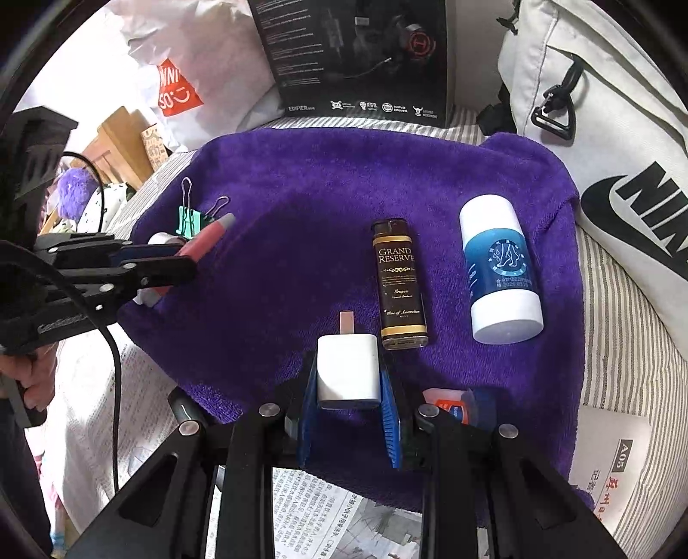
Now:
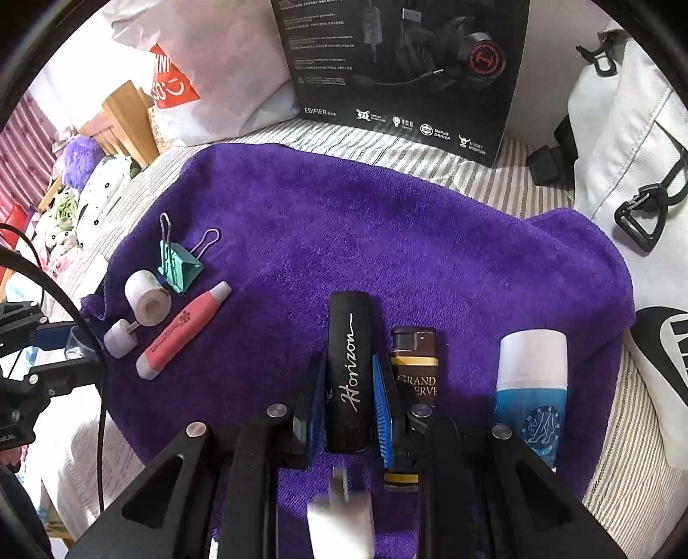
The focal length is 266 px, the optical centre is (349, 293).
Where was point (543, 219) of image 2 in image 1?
[484, 144]
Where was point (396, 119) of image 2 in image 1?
[362, 103]
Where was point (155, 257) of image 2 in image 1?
[173, 223]
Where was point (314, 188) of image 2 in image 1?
[302, 153]
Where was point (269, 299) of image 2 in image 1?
[273, 228]
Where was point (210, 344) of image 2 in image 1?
[224, 270]
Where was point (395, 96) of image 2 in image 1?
[360, 85]
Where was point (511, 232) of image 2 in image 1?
[453, 150]
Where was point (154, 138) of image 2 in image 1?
[149, 159]
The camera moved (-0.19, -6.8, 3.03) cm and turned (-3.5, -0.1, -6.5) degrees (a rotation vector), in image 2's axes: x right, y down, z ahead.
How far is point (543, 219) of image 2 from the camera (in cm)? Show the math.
Match in image 1: (484, 144)
Lens distortion: too large to triangulate
Depth by eye ≈ 12.7 cm
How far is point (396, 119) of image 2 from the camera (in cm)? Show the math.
Match in image 1: (362, 103)
Lens distortion: too large to triangulate
Depth by eye ≈ 20.0 cm
